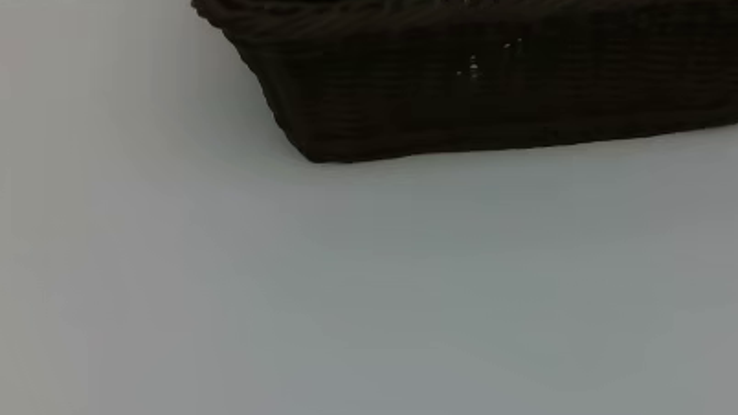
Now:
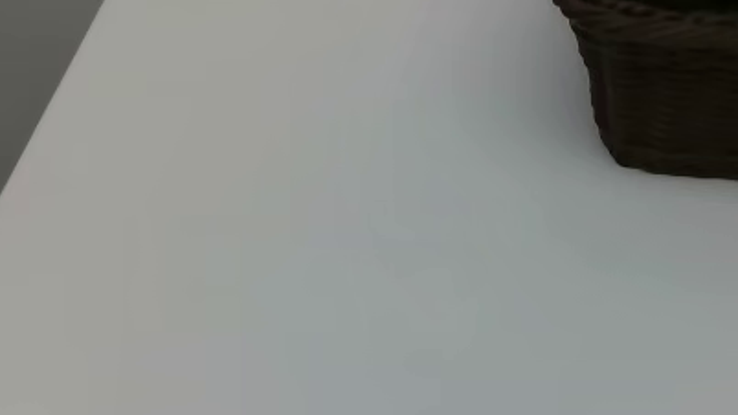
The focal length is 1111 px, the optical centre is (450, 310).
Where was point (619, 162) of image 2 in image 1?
[312, 159]
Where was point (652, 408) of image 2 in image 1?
[395, 394]
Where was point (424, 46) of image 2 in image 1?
[86, 83]
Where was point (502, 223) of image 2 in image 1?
[207, 246]
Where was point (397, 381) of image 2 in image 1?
out of view
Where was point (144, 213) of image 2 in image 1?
out of view
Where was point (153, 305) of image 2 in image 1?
out of view
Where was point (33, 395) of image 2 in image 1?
out of view
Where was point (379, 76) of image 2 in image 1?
[43, 123]
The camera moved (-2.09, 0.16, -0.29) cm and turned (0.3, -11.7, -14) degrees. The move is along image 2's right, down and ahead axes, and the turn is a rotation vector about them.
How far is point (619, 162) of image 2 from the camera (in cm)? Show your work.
Match in image 1: (312, 159)
Lens distortion: small
With the camera's turn undone = (312, 159) rotated by (-0.3, 11.7, 14) degrees = (577, 164)
Parallax in x = 577 − 619 = -42 px
Pixels from centre = 577 − 450 = 127 px
Depth = (focal length × move right − pixels from centre × move ahead) / parallax = (1111 × (-2.09) − 127 × (-0.29)) / (-42) = (-2321.99 − (-36.83)) / (-42) = -2285.16 / (-42) = 54.4 cm
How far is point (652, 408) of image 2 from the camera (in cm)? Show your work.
Match in image 1: (395, 394)
Lens distortion: small
With the camera's turn undone = (395, 394) rotated by (-0.3, 11.7, 14) degrees = (601, 412)
Parallax in x = 601 − 652 = -51 px
Pixels from centre = 601 − 450 = 151 px
Depth = (focal length × move right − pixels from centre × move ahead) / parallax = (1111 × (-2.09) − 151 × (-0.29)) / (-51) = (-2321.99 − (-43.79)) / (-51) = -2278.2 / (-51) = 44.7 cm
